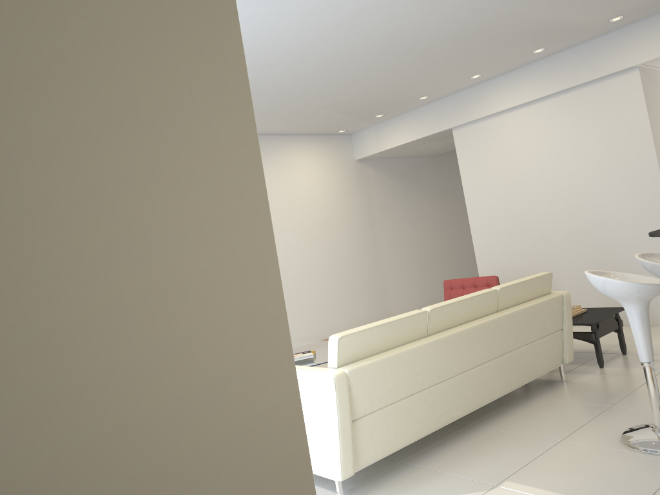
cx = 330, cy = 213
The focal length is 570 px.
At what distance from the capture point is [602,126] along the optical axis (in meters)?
6.36

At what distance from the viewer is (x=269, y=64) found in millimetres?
5322

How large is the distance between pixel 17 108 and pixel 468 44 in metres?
5.44

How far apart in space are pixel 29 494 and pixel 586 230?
6.74 meters

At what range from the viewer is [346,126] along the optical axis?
8.66 metres

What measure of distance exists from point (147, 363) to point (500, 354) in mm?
3590

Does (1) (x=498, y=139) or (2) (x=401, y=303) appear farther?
(2) (x=401, y=303)

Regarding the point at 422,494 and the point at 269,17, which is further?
the point at 269,17

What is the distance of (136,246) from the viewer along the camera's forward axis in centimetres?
94

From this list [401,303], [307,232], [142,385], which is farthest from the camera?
[401,303]

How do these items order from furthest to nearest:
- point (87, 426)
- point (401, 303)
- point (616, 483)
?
1. point (401, 303)
2. point (616, 483)
3. point (87, 426)

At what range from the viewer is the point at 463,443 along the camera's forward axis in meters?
3.75

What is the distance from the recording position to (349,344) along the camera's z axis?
10.6ft

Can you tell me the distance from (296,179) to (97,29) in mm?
7577

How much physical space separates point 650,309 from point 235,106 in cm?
635

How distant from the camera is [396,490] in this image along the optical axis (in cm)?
323

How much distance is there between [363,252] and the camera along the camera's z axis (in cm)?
915

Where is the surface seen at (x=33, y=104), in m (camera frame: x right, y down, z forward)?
(-0.45, -0.17, 0.87)

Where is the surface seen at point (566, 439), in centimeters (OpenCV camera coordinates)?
(147, 140, 354)

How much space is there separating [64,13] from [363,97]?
6376mm

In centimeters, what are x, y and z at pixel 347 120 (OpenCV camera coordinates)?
(25, -135, 831)

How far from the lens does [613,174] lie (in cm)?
633

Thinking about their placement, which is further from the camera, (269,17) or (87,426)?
(269,17)
